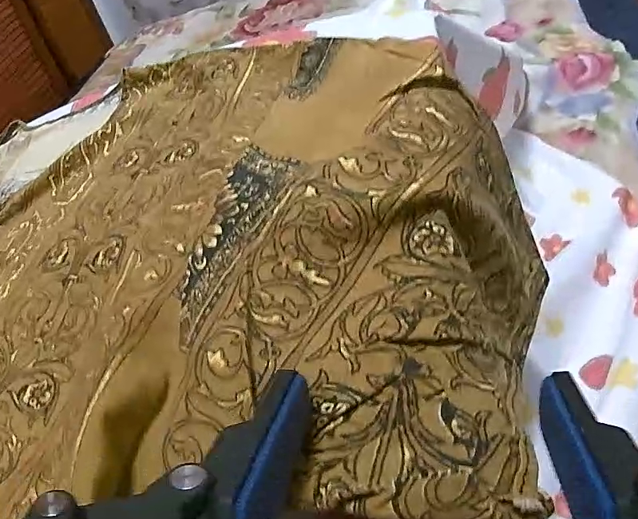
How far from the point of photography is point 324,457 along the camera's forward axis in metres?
0.105

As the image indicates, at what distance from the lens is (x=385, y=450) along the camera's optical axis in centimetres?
10.2

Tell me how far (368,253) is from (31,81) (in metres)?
1.421

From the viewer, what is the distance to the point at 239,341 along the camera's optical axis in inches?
5.21

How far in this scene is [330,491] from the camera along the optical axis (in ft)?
0.328

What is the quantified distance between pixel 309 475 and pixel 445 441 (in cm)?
3.1

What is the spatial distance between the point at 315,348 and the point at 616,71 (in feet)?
2.305

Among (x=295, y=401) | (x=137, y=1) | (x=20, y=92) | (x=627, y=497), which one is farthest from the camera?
(x=137, y=1)

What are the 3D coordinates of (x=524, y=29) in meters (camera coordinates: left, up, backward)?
(-0.348, 0.415, -0.764)

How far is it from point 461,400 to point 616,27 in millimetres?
896

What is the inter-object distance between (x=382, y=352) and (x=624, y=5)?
1016 mm

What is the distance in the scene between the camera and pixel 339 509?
9.9cm

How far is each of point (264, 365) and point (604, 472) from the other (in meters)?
0.084

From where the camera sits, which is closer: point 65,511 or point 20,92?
point 65,511

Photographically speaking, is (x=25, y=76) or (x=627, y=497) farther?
(x=25, y=76)

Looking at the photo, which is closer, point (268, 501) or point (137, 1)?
point (268, 501)

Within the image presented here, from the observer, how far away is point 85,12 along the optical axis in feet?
6.045

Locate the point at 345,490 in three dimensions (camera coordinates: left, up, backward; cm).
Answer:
(-0.4, -4.9, -9.9)

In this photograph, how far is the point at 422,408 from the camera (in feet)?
0.346

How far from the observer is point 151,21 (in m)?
2.034

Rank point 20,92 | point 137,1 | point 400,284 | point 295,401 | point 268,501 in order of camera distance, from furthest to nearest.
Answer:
point 137,1, point 20,92, point 400,284, point 295,401, point 268,501

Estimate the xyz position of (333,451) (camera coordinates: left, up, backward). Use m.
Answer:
(-0.002, -0.042, -0.105)

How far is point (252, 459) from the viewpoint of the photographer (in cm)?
8.4
